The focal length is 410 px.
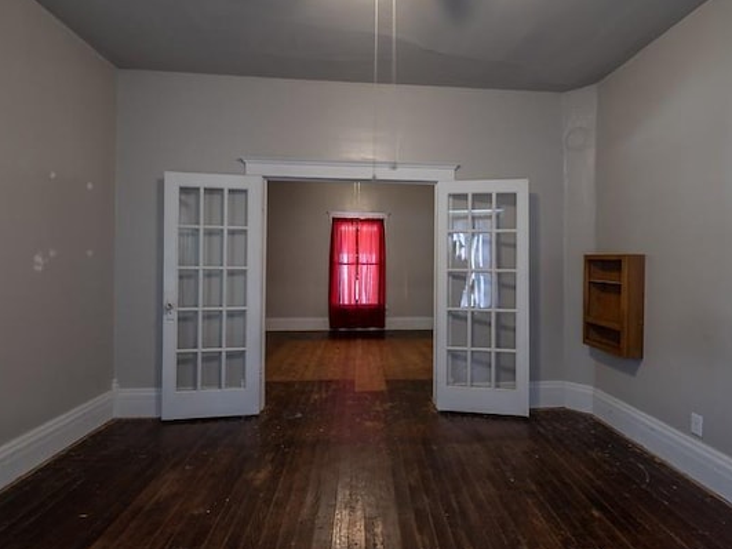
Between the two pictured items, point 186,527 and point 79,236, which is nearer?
point 186,527

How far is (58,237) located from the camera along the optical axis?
2.82 m

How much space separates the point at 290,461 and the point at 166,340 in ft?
4.65

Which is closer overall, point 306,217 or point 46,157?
point 46,157

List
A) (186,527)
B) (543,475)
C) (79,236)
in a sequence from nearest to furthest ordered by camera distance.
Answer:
(186,527) < (543,475) < (79,236)

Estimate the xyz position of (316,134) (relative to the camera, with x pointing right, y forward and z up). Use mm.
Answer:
(-406, 3464, 1177)

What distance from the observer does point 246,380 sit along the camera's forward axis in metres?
3.41

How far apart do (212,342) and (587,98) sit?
3.74 meters

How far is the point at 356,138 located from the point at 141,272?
2067 mm

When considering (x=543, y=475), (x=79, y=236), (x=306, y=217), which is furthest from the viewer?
(x=306, y=217)

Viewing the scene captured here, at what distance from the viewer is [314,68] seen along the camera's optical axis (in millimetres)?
3213

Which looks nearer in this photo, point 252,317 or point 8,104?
point 8,104

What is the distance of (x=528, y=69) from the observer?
121 inches

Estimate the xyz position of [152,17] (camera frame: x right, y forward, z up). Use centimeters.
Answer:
(-133, 265, 161)

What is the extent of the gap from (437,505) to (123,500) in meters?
1.64

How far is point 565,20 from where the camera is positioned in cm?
244

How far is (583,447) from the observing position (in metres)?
2.74

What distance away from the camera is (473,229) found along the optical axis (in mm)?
3443

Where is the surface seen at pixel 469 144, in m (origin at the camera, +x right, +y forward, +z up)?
(0.91, 3.51, 1.14)

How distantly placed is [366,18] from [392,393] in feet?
10.2

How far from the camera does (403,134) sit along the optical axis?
3.48m

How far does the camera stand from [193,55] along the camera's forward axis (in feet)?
10.2

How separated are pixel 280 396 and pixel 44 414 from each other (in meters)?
1.72
